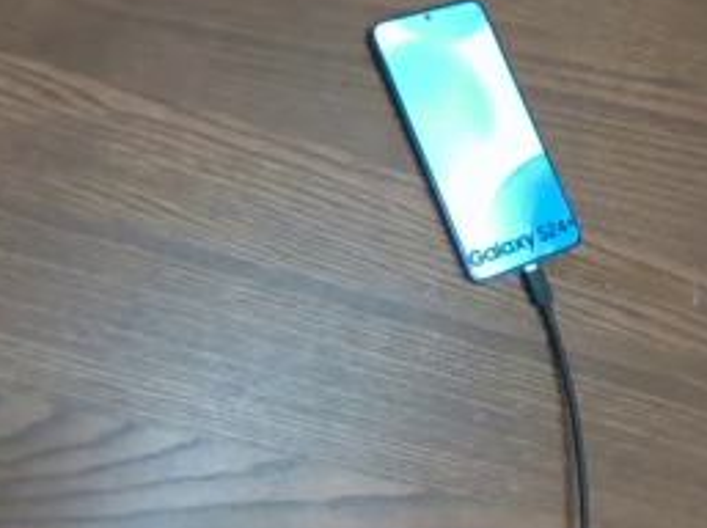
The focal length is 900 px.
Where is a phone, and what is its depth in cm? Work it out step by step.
Position in the image: (436, 45)
Edges: (423, 11), (528, 262)
Size in pixels = sqrt((528 - 423)**2 + (262 - 11)**2) = 272 px
Physical size ~ 15.5 cm
Distance from the camera = focal length * physical size / size in pixels = 900 * 15.5 / 272 = 51.3 cm
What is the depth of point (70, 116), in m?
0.44
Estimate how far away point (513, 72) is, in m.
0.53
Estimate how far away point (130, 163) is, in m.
0.45
